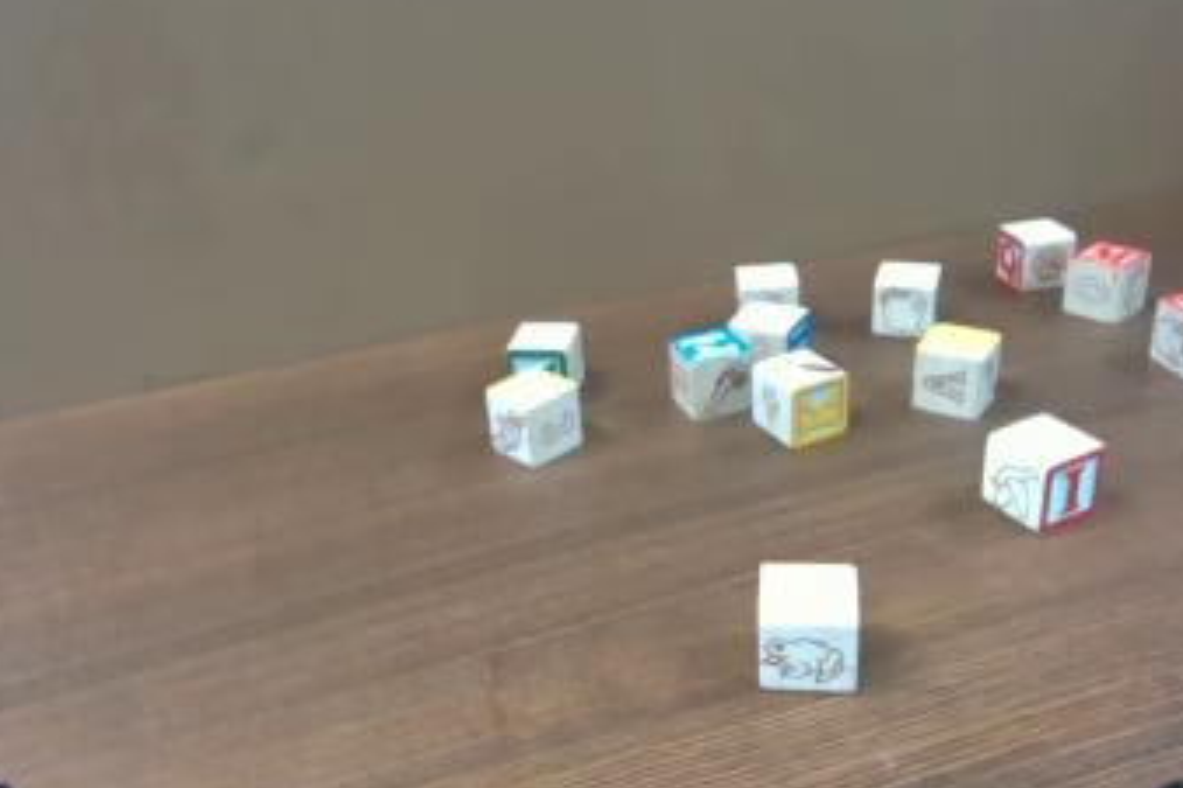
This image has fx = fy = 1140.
<question>How far should the jaws open to grab the pale wooden cube at column 806, row 597?</question>
<answer>About 3.0 cm</answer>
<question>How much distance separates the camera from the pale wooden cube at column 806, row 597?</question>
<answer>About 35.8 cm</answer>
